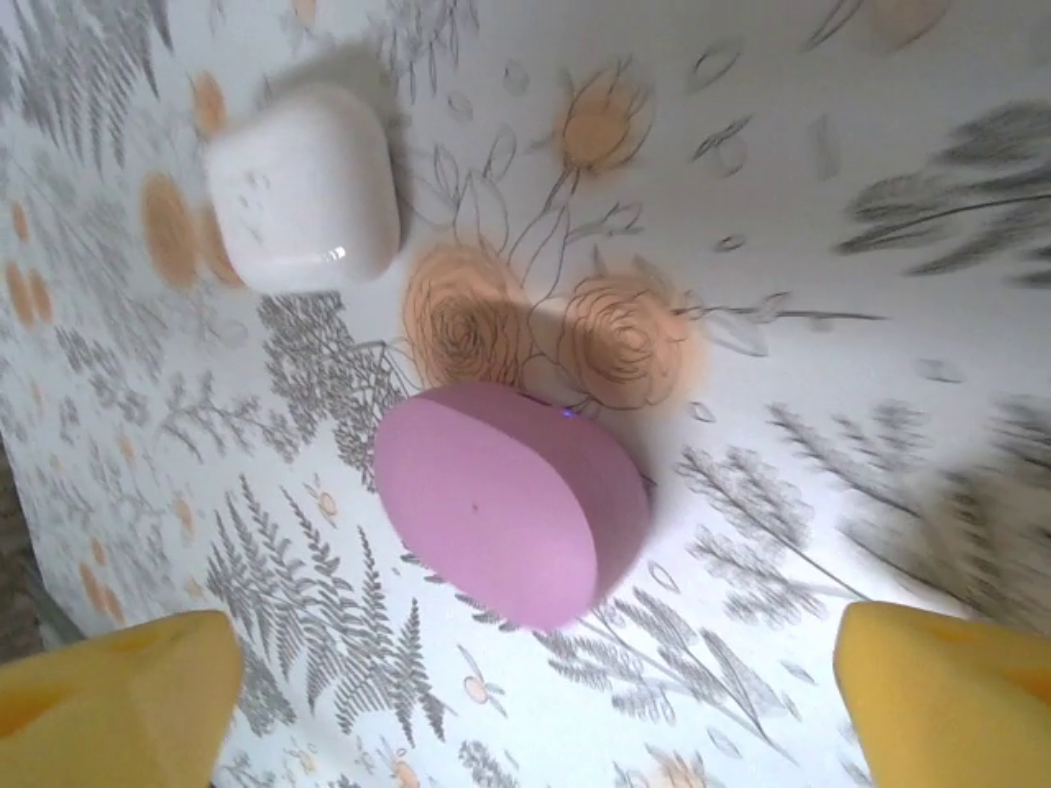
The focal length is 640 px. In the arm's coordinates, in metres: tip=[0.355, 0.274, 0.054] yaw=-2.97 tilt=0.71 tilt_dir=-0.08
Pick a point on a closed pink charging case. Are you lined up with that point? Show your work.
Closed pink charging case: at (509, 506)
Where the gripper would land if it went straight down: (631, 563)
Error right in the image ~ -0.021 m
Error up in the image ~ 0.009 m
Image right, in the arm's axes = (cos(yaw), sin(yaw)) = (cos(-2.97), sin(-2.97)) = (-0.985, -0.171)
Image up, in the arm's axes = (-sin(yaw), cos(yaw)) = (0.171, -0.985)
Move = error right * image right + error up * image up = -0.021 * (-0.985, -0.171) + 0.009 * (0.171, -0.985) = (0.022, -0.005) m
Target = tip + move = (0.355, 0.274) + (0.022, -0.005) = (0.377, 0.269) m
Length of the move = sqrt(0.022**2 + (-0.005)**2) = 0.023 m
Lined up (within 0.02 m)? 0.023 >= 0.02, so no
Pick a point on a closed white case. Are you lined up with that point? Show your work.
Closed white case: at (304, 189)
Where the gripper would land if it went straight down: (631, 563)
Error right in the image ~ -0.079 m
Error up in the image ~ 0.065 m
Image right, in the arm's axes = (cos(yaw), sin(yaw)) = (cos(-2.97), sin(-2.97)) = (-0.985, -0.171)
Image up, in the arm's axes = (-sin(yaw), cos(yaw)) = (0.171, -0.985)
Move = error right * image right + error up * image up = -0.079 * (-0.985, -0.171) + 0.065 * (0.171, -0.985) = (0.089, -0.051) m
Target = tip + move = (0.355, 0.274) + (0.089, -0.051) = (0.444, 0.223) m
Length of the move = sqrt(0.089**2 + (-0.051)**2) = 0.103 m
Lined up (within 0.02 m)? 0.103 >= 0.02, so no
